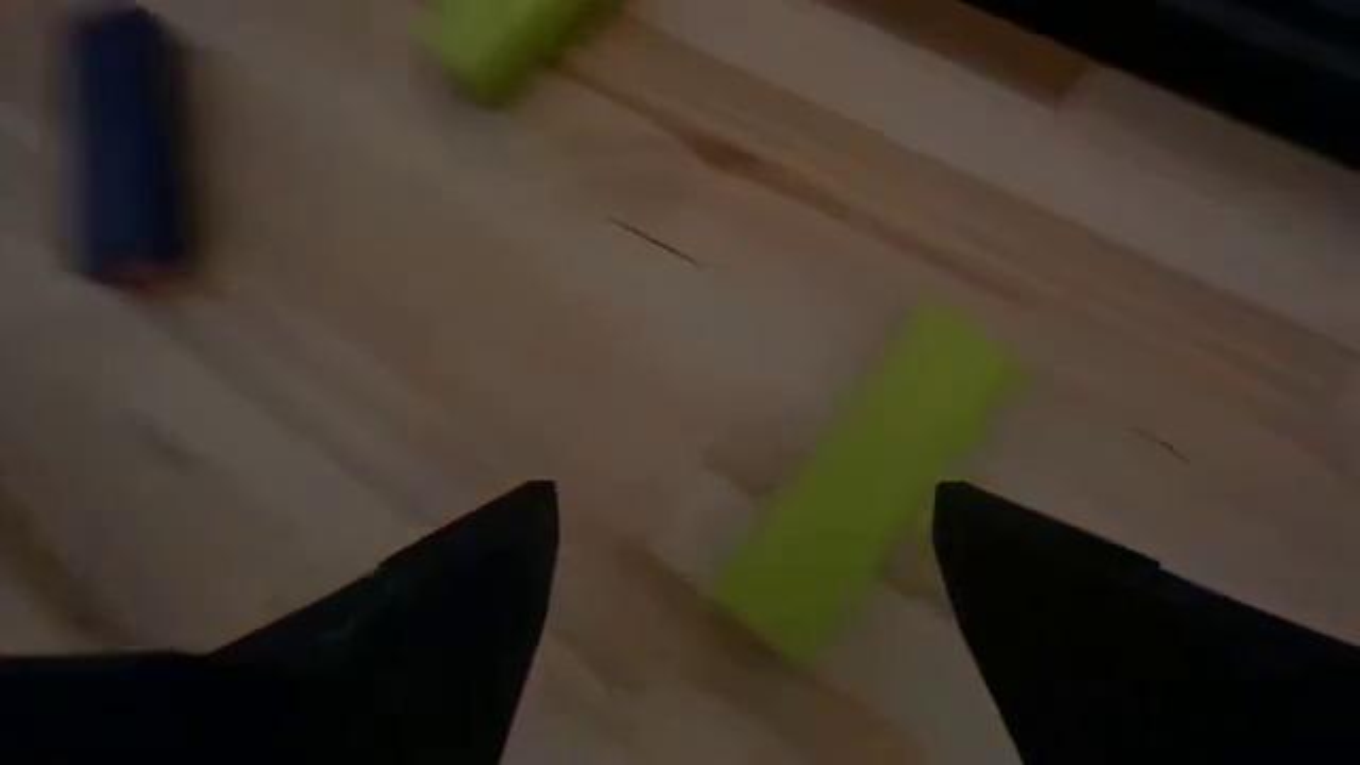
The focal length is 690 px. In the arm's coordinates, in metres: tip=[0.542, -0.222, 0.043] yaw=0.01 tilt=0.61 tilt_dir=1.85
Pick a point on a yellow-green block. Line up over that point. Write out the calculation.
Yellow-green block: at (804, 570)
Spot straight below the gripper: (766, 511)
Error right in the image ≈ 0.007 m
Error up in the image ≈ -0.011 m
Image right, in the arm's axes = (cos(yaw), sin(yaw)) = (cos(0.01), sin(0.01)) = (1.000, 0.010)
Image up, in the arm's axes = (-sin(yaw), cos(yaw)) = (-0.010, 1.000)
Move = error right × image right + error up × image up = 0.007 × (1.000, 0.010) + (-0.011) × (-0.010, 1.000) = (0.007, -0.011) m
Target = tip + move = (0.542, -0.222) + (0.007, -0.011) = (0.549, -0.233) m
Length of the move = √(0.007² + (-0.011)²) = 0.013 m
Lined up before the move (within 0.02 m)? 0.013 < 0.02, so yes
